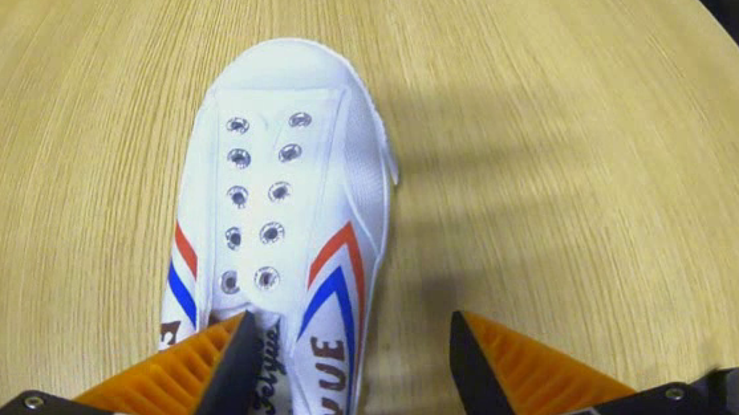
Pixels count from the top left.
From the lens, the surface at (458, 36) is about 240 millimetres away.
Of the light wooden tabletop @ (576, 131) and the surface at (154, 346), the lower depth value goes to the surface at (154, 346).
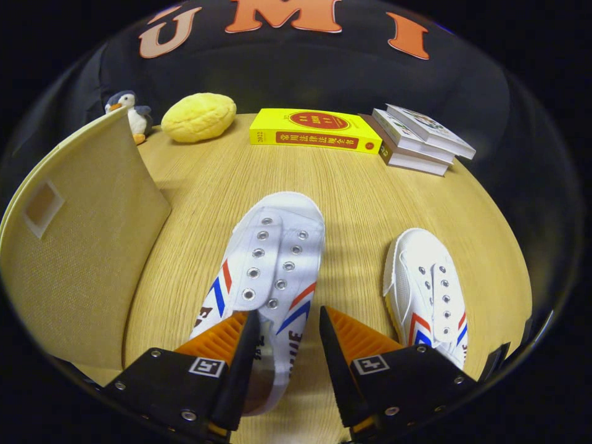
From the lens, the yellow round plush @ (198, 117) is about 320 millimetres away.
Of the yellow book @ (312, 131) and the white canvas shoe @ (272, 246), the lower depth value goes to the white canvas shoe.
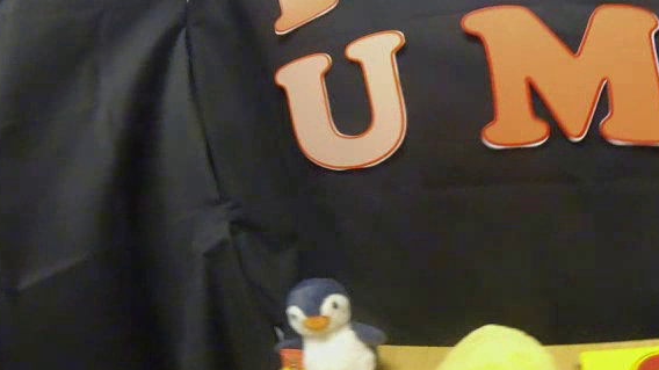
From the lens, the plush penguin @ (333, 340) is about 541 millimetres away.
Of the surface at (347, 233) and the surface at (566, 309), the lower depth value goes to the surface at (566, 309).
